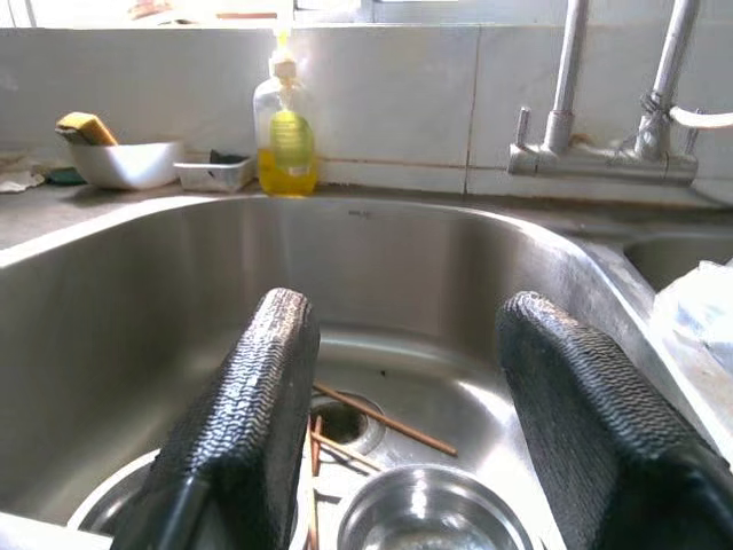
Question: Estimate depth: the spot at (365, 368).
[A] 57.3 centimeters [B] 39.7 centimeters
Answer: [A] 57.3 centimeters

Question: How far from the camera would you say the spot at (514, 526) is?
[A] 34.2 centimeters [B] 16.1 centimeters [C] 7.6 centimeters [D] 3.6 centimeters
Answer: [A] 34.2 centimeters

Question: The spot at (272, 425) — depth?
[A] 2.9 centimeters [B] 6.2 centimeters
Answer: [B] 6.2 centimeters

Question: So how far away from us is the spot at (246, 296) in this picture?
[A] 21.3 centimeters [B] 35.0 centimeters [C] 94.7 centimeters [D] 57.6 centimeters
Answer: [D] 57.6 centimeters

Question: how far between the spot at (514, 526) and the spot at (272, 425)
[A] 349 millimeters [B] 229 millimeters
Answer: [A] 349 millimeters

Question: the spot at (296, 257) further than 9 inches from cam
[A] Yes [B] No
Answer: [A] Yes

